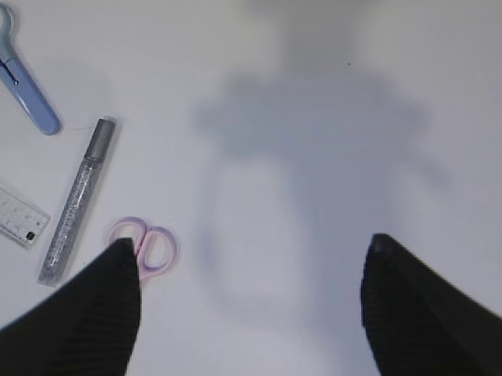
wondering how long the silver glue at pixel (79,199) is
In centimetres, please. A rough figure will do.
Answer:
Approximately 13 centimetres
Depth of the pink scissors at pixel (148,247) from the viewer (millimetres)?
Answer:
Approximately 345 millimetres
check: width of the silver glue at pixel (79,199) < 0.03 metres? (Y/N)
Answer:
Y
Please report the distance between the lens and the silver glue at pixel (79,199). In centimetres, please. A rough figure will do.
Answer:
Approximately 34 centimetres
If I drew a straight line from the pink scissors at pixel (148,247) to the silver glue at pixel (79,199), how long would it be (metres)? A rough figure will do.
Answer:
Approximately 0.06 metres
